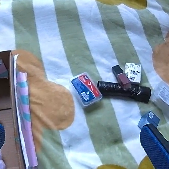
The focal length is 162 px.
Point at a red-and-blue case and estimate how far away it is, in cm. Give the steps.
Pixel: (86, 89)
Edge pixels: (79, 74), (94, 103)
Apparent span = √((94 - 79)² + (103 - 74)²) = 33 px
Actual span ≈ 7.9 cm
Depth = focal length · actual span / apparent span = 162 · 7.9 / 33 = 38.8 cm
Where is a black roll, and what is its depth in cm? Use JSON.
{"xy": [122, 91], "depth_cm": 39.4}
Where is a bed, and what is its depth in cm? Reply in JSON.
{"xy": [62, 22], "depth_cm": 47.9}
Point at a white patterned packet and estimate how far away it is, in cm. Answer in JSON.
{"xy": [133, 72], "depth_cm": 42.1}
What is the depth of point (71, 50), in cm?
45.5
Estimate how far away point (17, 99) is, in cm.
27.9
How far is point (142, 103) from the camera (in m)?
0.40
